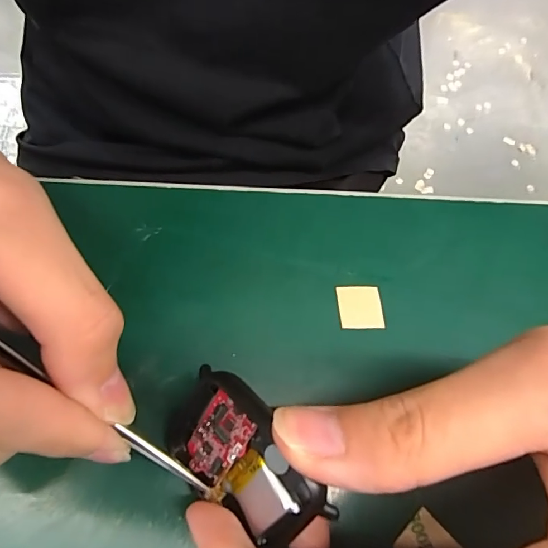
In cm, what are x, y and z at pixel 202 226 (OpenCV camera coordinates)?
(-2.8, -1.8, 16.6)

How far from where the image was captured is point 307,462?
0.103m

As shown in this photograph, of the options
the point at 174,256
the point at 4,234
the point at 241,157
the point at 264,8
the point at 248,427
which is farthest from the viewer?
the point at 241,157

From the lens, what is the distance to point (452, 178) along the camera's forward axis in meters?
1.209

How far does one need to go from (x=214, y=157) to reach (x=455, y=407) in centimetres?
31.2

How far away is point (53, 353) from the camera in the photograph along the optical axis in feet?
0.337

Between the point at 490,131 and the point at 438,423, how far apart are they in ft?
4.224

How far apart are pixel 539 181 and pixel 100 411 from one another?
1.311 metres

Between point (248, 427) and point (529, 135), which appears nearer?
point (248, 427)

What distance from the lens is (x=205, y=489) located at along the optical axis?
127 millimetres

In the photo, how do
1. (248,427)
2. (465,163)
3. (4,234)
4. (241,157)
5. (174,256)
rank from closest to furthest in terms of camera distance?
(4,234) → (248,427) → (174,256) → (241,157) → (465,163)

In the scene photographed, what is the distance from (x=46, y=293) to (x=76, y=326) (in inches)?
0.42

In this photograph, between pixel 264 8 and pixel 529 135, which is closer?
pixel 264 8

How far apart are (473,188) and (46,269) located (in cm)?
123.8

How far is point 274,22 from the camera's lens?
0.279m

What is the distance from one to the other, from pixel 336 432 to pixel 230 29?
271 mm

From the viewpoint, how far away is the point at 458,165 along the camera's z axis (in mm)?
1207

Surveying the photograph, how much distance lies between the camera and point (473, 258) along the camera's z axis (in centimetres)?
17.6

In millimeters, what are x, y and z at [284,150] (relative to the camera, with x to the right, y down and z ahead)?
(6, -102, 375)

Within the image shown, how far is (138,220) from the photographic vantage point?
0.530ft

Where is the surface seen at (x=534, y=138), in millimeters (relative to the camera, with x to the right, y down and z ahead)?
(655, -349, 1255)

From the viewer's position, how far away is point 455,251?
0.580ft

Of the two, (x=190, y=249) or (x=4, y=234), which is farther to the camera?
(x=190, y=249)
